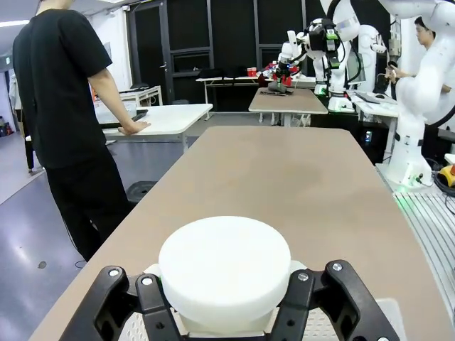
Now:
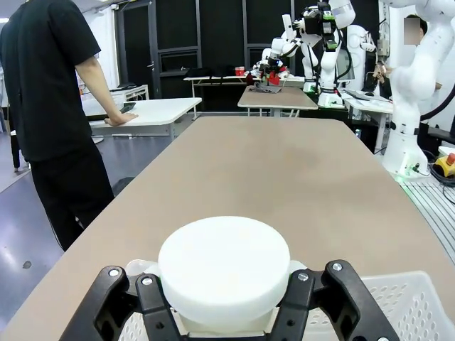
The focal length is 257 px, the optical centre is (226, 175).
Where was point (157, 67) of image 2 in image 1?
[170, 67]
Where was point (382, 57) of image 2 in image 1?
[393, 57]
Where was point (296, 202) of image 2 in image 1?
[295, 220]
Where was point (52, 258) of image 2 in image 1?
[67, 258]
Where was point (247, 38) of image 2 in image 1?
[259, 39]
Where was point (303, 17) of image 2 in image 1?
[309, 32]
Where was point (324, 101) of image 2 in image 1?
[334, 106]
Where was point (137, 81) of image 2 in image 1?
[150, 82]
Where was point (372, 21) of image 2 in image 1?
[383, 21]
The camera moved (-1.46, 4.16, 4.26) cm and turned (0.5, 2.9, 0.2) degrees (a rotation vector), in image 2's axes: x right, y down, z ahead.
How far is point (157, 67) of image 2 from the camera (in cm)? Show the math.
Same point in image 1: (170, 67)
Lens distortion: too large to triangulate
Estimated depth ~ 498.1 cm
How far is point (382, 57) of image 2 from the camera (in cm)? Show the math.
Same point in image 1: (393, 57)
Lens distortion: too large to triangulate
Estimated depth ~ 377.4 cm
